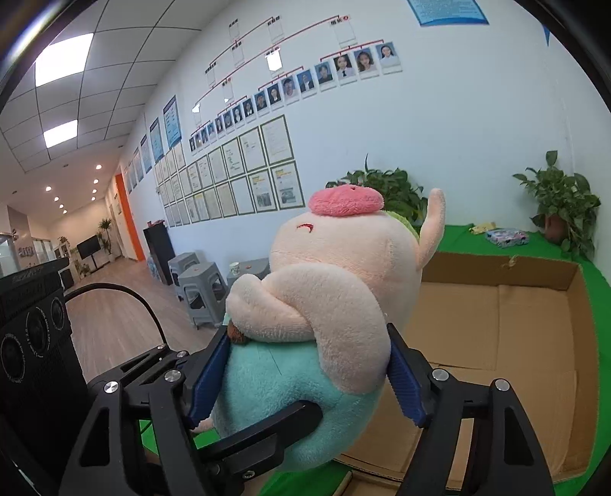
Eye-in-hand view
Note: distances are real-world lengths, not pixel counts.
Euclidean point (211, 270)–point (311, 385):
83 inches.
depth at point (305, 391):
3 inches.
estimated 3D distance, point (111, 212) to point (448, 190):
294 inches.
